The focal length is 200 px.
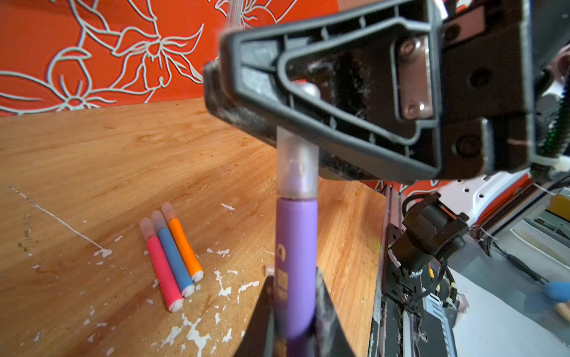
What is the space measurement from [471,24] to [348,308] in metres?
0.334

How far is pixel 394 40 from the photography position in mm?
75

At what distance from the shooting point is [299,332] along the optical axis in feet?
0.215

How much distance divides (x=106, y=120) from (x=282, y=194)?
0.574 m

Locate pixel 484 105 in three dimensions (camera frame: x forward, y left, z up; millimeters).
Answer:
(70, -68, 22)

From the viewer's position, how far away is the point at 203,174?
42.3 cm

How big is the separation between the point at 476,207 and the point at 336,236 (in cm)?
22.8

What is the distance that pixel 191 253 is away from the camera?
0.275 metres

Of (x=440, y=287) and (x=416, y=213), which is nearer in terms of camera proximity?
(x=416, y=213)

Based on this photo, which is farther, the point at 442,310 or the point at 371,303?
the point at 442,310

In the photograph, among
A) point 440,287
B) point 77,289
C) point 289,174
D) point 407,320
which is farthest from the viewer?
point 440,287

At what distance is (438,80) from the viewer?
0.076 m

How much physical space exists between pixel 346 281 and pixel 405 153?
32.6cm

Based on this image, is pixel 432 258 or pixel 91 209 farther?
pixel 432 258

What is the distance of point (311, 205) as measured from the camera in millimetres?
65

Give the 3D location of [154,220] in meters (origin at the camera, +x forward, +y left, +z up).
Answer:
(0.296, 0.200, -0.068)

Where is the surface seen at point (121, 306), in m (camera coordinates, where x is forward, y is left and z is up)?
(0.219, 0.185, -0.138)

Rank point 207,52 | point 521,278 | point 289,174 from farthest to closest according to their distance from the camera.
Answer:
point 207,52, point 521,278, point 289,174

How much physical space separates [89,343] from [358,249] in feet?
1.293

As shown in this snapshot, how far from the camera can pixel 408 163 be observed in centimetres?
7.0

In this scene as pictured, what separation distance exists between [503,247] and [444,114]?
800 mm

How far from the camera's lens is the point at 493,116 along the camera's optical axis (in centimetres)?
6.9

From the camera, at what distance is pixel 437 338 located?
1.023 feet
